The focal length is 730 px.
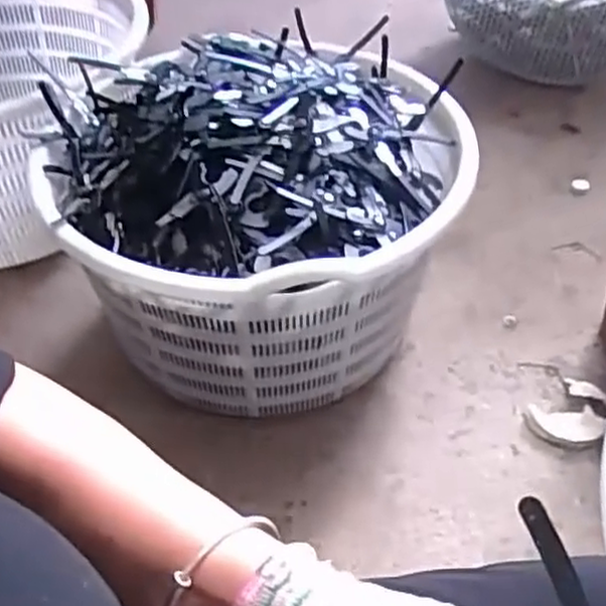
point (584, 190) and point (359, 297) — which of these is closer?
point (359, 297)

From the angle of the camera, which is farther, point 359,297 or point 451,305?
point 451,305

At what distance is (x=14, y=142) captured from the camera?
42.03 inches

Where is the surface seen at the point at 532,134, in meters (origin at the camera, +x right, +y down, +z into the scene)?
(0.491, -0.362, 1.593)

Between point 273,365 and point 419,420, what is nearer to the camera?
point 273,365

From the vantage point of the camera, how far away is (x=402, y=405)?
1.070m

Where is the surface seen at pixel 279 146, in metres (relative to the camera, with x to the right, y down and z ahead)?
(-0.029, -0.192, 0.901)

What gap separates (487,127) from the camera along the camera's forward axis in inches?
62.92

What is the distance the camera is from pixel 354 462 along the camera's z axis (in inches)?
40.00

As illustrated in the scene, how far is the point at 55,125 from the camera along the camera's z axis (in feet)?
3.328

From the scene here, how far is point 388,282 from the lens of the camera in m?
0.859

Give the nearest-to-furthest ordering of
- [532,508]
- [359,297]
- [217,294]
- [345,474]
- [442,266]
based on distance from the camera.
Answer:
[532,508] < [217,294] < [359,297] < [345,474] < [442,266]

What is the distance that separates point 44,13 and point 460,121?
922mm

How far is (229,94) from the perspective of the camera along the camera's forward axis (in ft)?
3.057

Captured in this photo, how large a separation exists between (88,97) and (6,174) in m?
0.189

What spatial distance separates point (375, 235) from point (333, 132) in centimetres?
15.5

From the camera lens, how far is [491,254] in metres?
1.337

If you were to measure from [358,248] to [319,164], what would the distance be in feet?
0.388

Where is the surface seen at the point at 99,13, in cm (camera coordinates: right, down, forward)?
(-39.6, -56.3, 142.3)

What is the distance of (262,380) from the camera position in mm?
946

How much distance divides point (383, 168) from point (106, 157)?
1.151 ft

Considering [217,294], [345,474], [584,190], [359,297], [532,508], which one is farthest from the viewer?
[584,190]

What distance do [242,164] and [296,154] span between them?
2.67 inches
